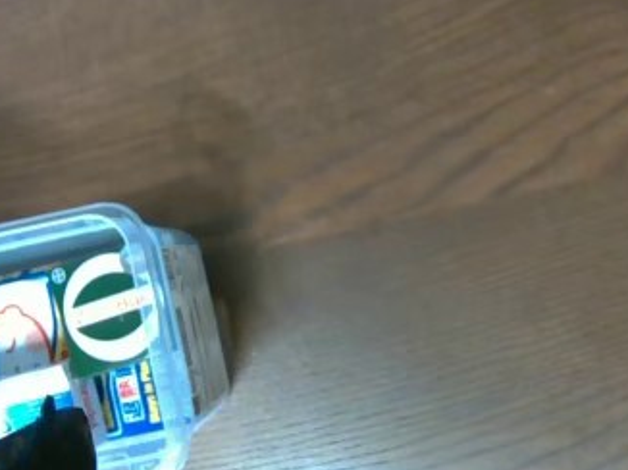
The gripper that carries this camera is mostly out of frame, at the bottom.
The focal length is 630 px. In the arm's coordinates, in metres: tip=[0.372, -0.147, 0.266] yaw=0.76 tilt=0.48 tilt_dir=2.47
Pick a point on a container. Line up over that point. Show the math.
Container: at (185, 363)
Going straight down, the gripper lands at: (435, 314)
Offset right in the picture ≈ -0.121 m
Offset up in the picture ≈ -0.020 m
Picture right, in the arm's axes = (cos(yaw), sin(yaw)) = (cos(0.76), sin(0.76)) = (0.725, 0.689)
Picture up, in the arm's axes = (-sin(yaw), cos(yaw)) = (-0.689, 0.725)
Move = offset right × picture right + offset up × picture up = -0.121 × (0.725, 0.689) + (-0.020) × (-0.689, 0.725) = (-0.074, -0.098) m
New position = tip + move = (0.372, -0.147) + (-0.074, -0.098) = (0.298, -0.245) m
Length of the move = √((-0.074)² + (-0.098)²) = 0.123 m
Lined up before moving (within 0.02 m)? 0.123 ≥ 0.02, so no
